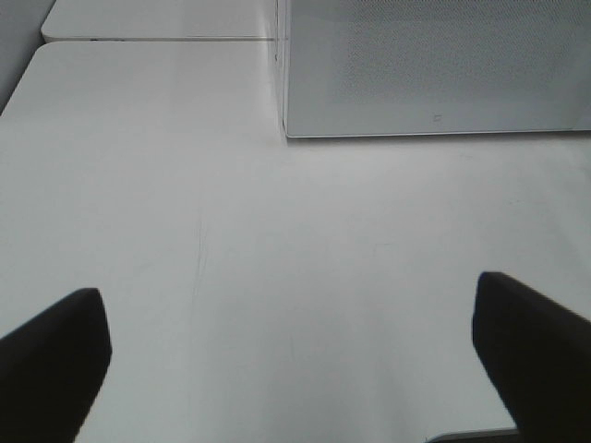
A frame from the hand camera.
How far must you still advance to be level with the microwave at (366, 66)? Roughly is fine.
about 0.38 meters
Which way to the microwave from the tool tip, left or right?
right
